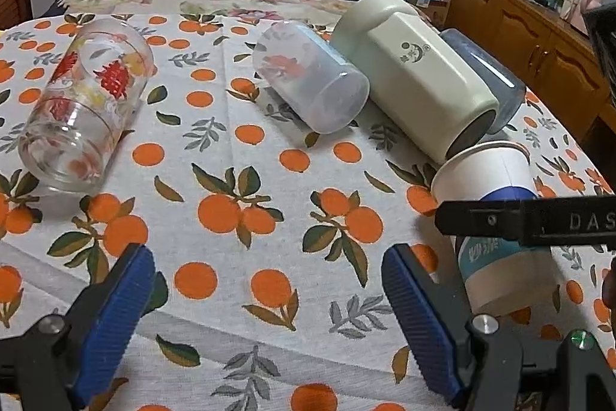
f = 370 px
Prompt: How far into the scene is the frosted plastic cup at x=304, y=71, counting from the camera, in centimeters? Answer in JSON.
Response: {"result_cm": 25.0}

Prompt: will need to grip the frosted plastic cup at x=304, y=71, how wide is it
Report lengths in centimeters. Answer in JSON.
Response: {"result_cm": 5.0}

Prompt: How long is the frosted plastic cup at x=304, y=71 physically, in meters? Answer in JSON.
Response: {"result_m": 0.093}

